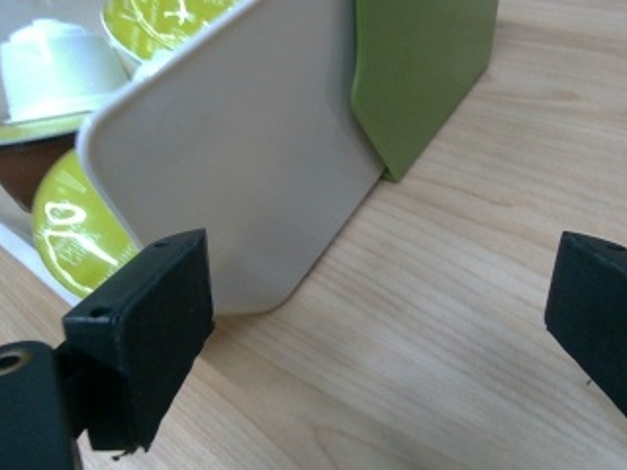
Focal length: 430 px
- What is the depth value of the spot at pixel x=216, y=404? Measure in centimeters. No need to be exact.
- It's roughly 16 centimeters from the lens.
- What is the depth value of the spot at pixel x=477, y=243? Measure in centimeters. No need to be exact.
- It's roughly 18 centimeters from the lens.
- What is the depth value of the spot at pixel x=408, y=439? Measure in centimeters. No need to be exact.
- It's roughly 14 centimeters from the lens.
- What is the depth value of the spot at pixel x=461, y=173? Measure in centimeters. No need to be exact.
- It's roughly 21 centimeters from the lens.
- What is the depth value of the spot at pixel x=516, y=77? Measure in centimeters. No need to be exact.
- It's roughly 25 centimeters from the lens.
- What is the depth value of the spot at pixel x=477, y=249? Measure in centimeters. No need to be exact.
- It's roughly 18 centimeters from the lens.
